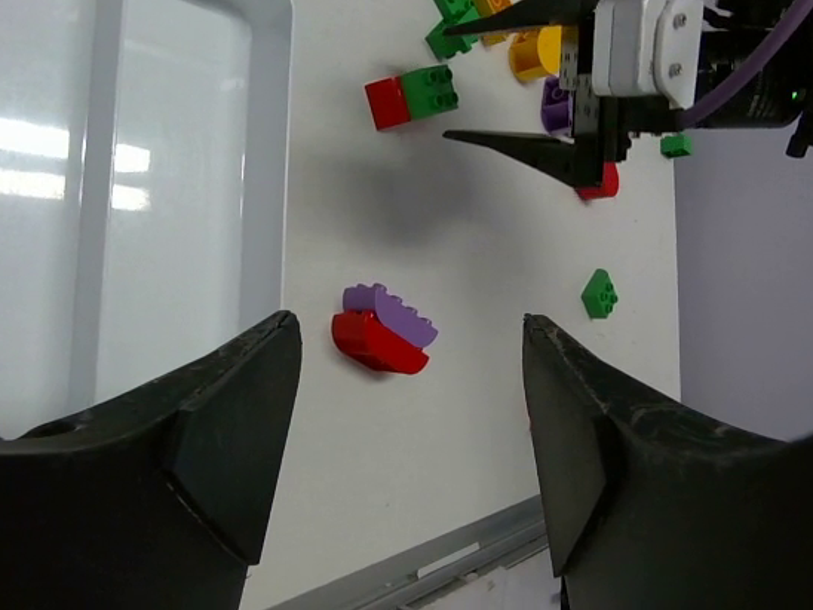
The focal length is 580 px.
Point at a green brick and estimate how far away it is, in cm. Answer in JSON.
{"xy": [428, 88], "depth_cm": 39.4}
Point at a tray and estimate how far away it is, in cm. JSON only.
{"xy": [180, 169], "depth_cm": 30.2}
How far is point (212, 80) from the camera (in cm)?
31.7
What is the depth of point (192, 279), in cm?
30.4
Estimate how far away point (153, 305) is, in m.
0.289
